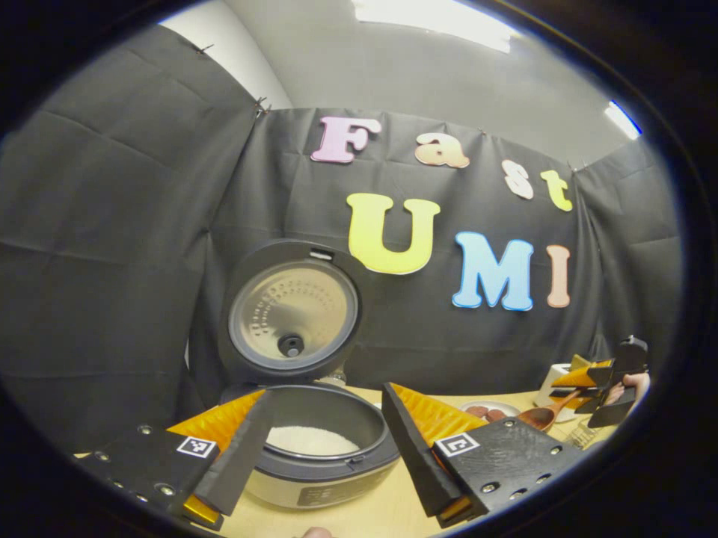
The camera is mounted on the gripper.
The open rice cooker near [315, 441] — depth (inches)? approx. 12.2 inches
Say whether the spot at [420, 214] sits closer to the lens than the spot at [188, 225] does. no
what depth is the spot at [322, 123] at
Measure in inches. approx. 40.2 inches
